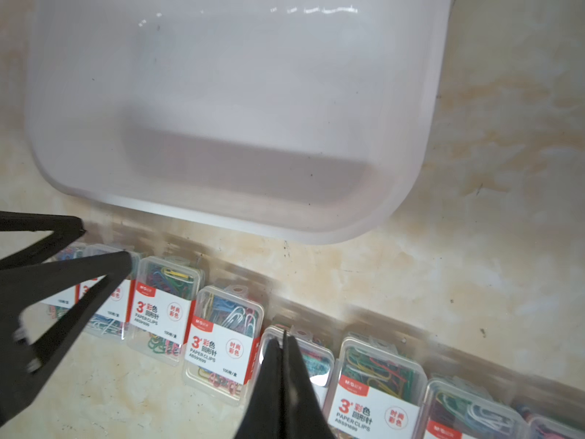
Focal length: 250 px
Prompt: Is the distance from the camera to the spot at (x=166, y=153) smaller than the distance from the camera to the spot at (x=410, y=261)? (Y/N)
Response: N

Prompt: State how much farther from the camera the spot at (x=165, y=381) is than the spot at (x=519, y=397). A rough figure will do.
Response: Just about 5 cm.

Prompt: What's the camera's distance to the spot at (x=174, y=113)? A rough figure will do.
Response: About 21 cm.

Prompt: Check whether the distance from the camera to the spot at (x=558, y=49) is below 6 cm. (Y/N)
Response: N

